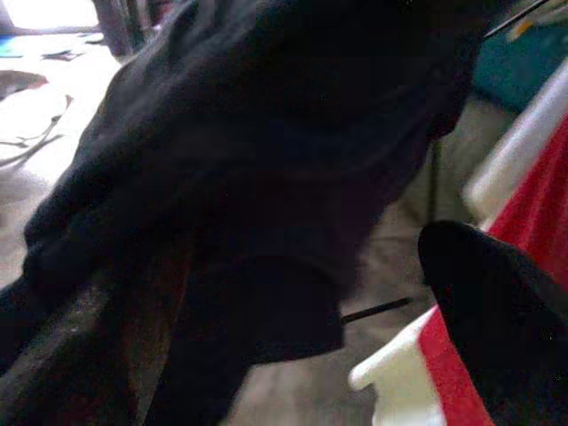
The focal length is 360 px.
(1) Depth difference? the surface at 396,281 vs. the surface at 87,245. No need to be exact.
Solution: Around 0.81 meters.
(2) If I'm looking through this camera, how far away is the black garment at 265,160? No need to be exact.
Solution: Around 0.08 meters.
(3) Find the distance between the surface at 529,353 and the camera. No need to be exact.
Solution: Around 0.06 meters.
